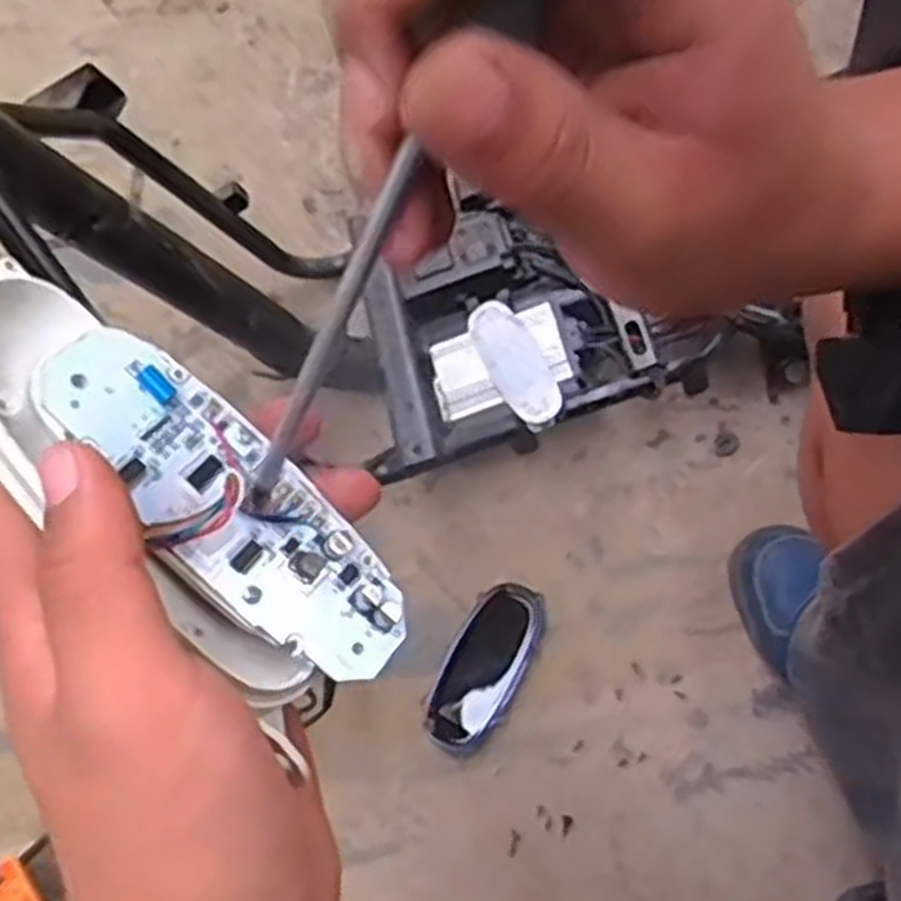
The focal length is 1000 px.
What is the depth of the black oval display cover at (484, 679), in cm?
75.6
